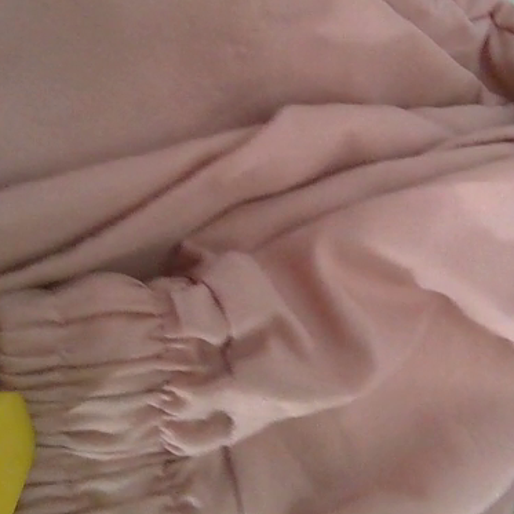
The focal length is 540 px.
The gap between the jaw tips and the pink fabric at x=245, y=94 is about 0.080 metres.
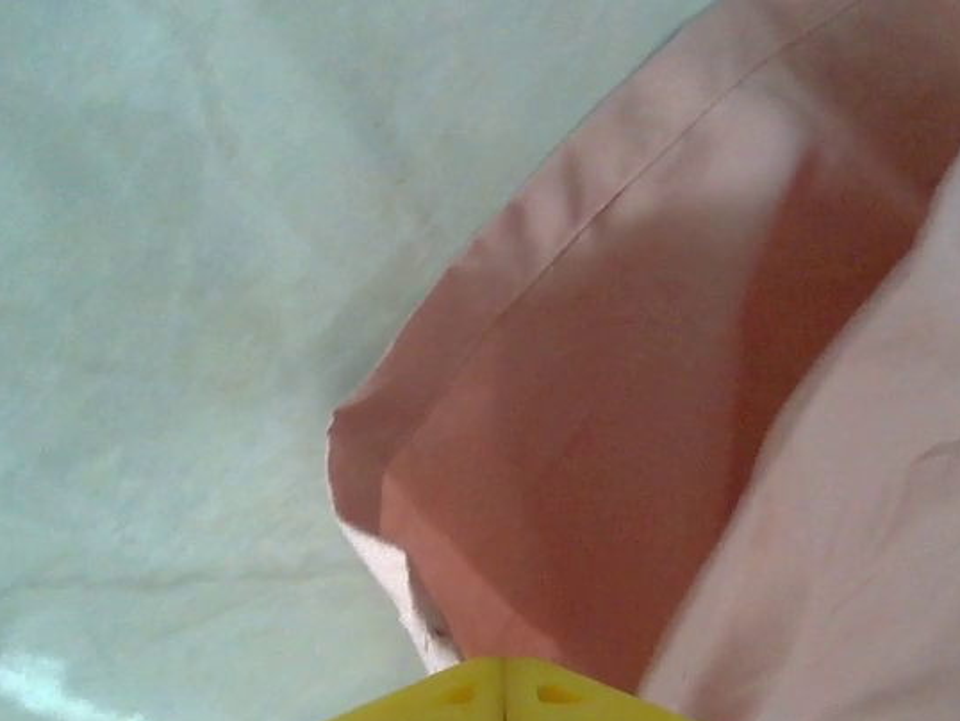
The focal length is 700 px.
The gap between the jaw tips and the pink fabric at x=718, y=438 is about 0.147 metres.
